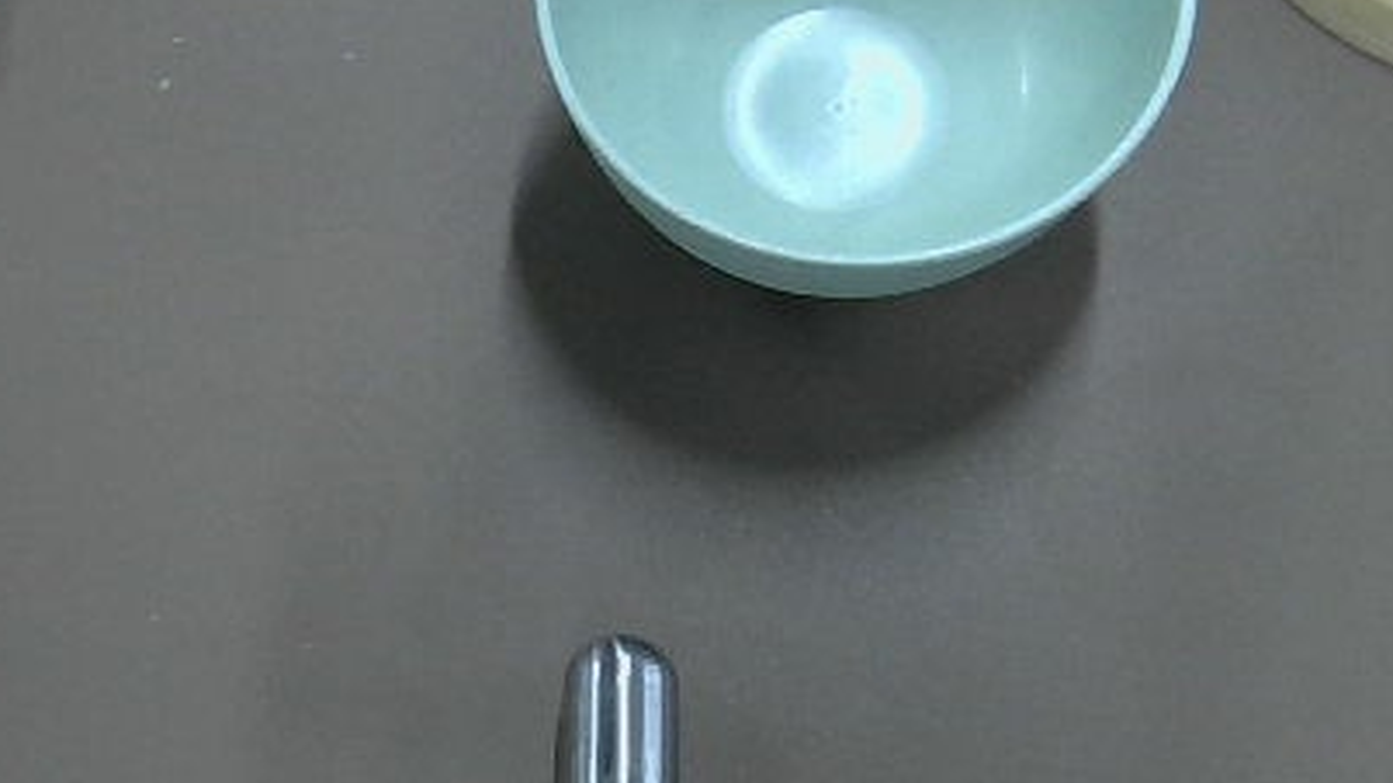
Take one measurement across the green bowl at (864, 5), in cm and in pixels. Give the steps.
Actual size ≈ 13.0 cm
Opposite edges: (542, 29), (1190, 29)
Size in the image = 1190 − 542 = 648 px
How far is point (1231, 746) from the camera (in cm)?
33.9
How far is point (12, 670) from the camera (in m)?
0.363
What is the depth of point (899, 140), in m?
0.372
